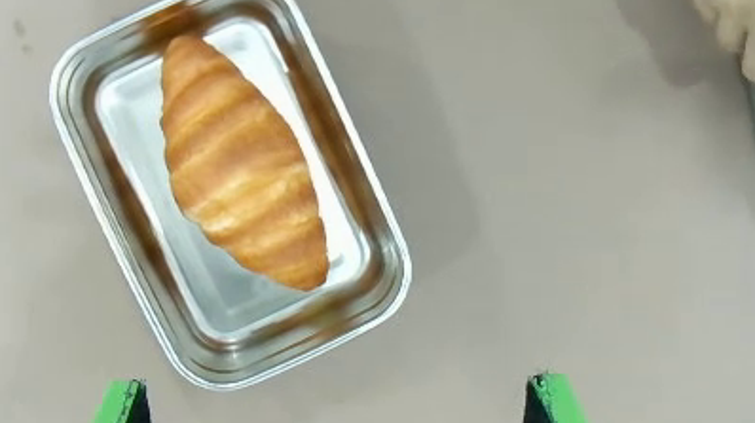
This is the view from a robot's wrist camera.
Q1. Give the true size of the golden croissant along its longest axis. I need it in inches. Answer in a sentence.
A1. The physical length of the golden croissant comes to roughly 4.8 inches.

